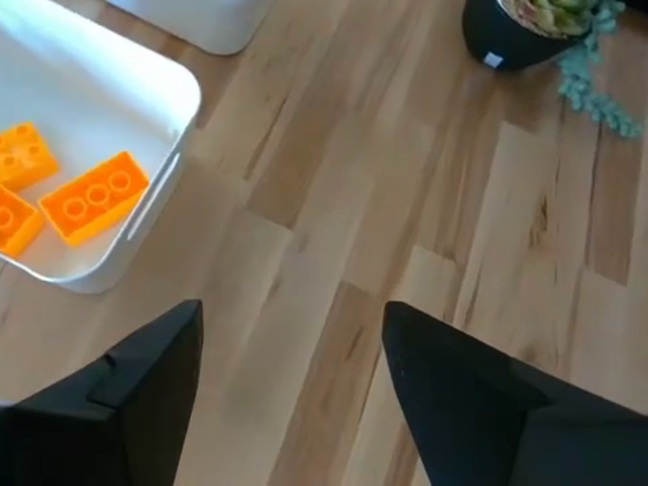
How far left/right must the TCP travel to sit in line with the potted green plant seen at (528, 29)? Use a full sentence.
Taken left-right from the claw, the potted green plant seen at (528, 29) is located 19.1 centimetres to the right.

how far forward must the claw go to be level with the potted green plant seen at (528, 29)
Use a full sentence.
Ignoring sideways offset, the potted green plant seen at (528, 29) is ahead of the fingertips along the gripper's axis by 26.9 centimetres.

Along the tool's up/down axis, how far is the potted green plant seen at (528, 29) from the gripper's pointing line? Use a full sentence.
Looking through the wrist camera, the vertical separation between the gripper's forward line and the potted green plant seen at (528, 29) is 9.9 centimetres up.

